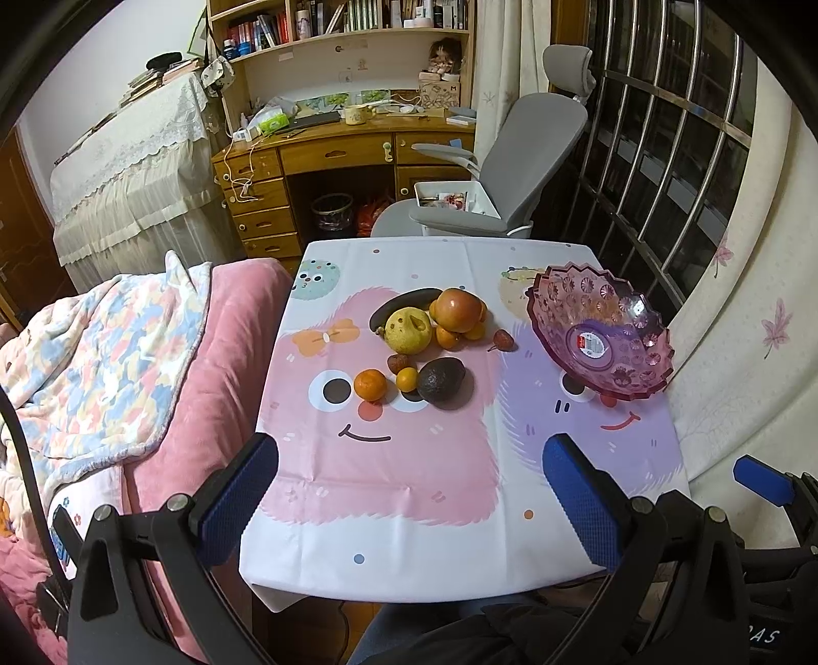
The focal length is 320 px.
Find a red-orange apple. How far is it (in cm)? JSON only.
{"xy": [459, 308], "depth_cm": 42.7}
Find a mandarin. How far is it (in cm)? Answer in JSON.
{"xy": [369, 385], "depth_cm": 41.1}
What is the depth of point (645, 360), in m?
0.416
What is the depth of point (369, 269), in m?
0.598
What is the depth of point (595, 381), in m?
0.409
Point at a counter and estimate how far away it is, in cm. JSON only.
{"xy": [389, 512], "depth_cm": 34.4}
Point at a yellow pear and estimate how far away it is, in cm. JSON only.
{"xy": [408, 330], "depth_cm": 43.1}
